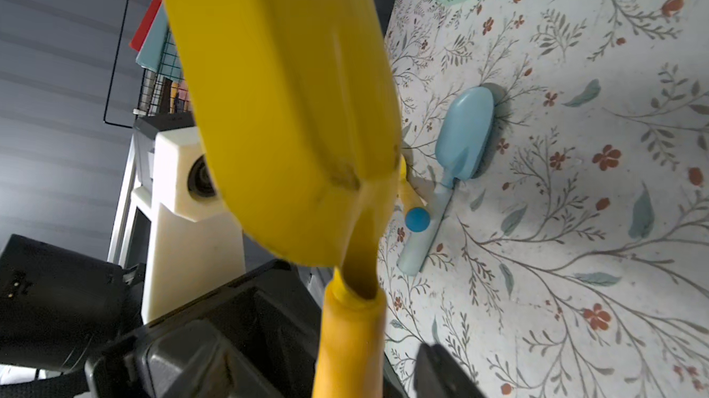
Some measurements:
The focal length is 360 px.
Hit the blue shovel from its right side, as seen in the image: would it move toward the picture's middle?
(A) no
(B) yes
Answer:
B
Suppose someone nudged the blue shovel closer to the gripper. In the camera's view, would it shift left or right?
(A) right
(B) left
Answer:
B
